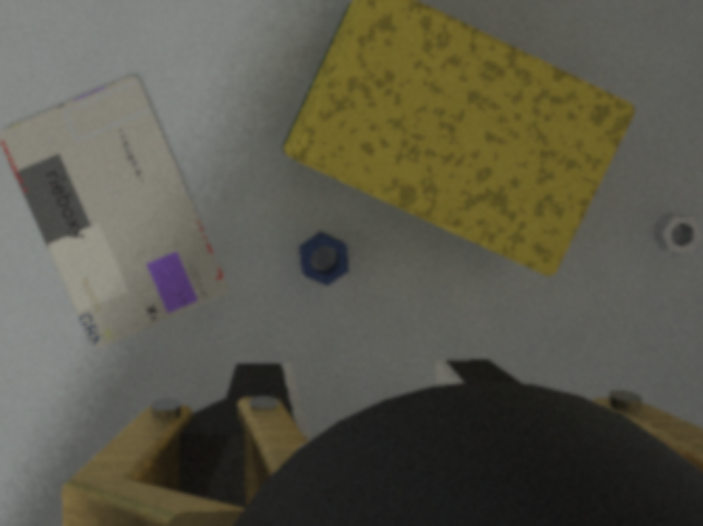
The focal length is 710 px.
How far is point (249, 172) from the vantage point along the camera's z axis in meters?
0.25

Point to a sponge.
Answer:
(457, 128)

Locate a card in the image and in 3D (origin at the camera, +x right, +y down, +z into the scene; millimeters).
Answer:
(113, 211), at (-85, -18, 244)

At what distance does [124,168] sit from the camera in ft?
0.79

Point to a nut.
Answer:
(330, 272)

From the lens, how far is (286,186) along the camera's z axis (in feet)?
0.83

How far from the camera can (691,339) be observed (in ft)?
0.97

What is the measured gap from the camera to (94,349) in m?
0.25

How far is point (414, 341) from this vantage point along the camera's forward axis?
0.902ft

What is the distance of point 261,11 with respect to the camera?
0.24 metres

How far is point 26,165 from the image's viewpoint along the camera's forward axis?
23.5 centimetres
